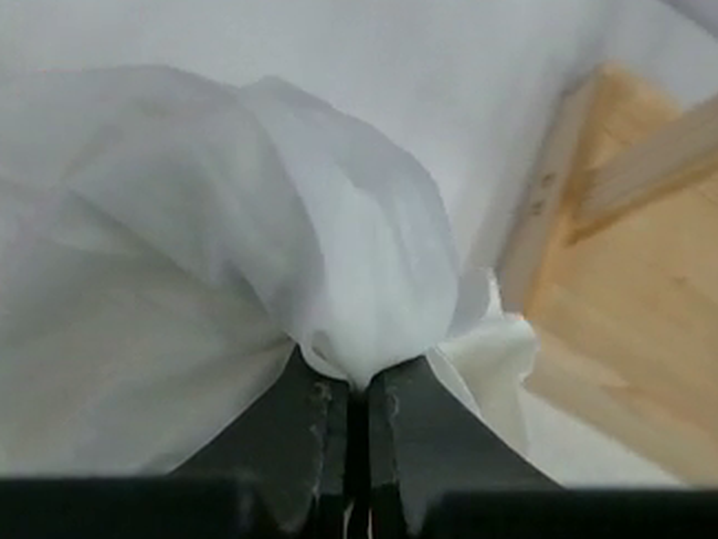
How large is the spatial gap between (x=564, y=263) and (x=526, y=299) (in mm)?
90

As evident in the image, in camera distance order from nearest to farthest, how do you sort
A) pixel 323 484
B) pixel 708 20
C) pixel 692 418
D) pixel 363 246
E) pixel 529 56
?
pixel 323 484 → pixel 363 246 → pixel 692 418 → pixel 529 56 → pixel 708 20

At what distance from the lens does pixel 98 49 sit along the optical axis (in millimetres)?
520

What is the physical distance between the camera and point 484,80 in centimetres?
62.6

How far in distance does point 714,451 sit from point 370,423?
1.677 ft

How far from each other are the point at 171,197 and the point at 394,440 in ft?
0.236

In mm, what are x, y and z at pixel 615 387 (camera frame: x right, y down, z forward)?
(157, 72, 529)

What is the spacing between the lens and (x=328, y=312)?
0.114 meters

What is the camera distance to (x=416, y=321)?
0.119 metres

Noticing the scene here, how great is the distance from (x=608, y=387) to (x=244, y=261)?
1.427 ft

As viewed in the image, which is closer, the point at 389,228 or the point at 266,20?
the point at 389,228

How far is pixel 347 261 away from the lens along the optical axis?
0.120 meters

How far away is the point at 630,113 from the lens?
2.088ft

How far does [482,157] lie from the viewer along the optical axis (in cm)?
60.4

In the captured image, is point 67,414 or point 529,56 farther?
point 529,56

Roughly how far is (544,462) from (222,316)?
446 mm

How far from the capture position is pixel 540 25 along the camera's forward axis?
0.665m

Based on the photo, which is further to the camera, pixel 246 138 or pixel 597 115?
pixel 597 115

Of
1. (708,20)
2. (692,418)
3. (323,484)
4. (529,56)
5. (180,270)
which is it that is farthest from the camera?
(708,20)

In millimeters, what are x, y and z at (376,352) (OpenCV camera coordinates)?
(2, 11, 113)

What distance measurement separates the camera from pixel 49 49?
507 millimetres

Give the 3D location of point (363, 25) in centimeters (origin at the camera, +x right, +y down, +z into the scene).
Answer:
(0.3, -17.2, 60.1)
